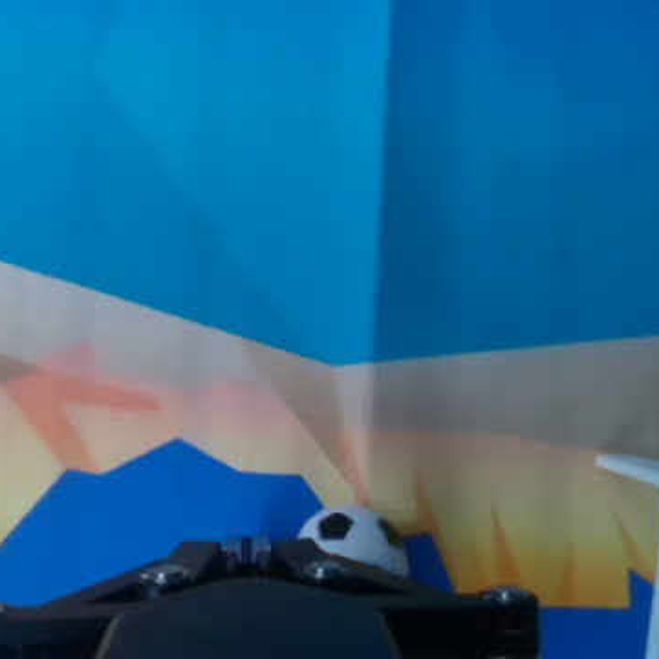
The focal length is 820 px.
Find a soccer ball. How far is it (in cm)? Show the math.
Location: (348, 529)
Opposite edges: (309, 519), (404, 548)
Apparent span = sqrt((404 - 309)^2 + (548 - 519)^2) = 99 px
True span: about 3.2 cm
Depth = focal length * true span / apparent span = 820 * 3.2 / 99 = 26.5 cm
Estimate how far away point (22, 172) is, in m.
0.286
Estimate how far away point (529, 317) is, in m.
0.277
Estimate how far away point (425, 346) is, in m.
0.277
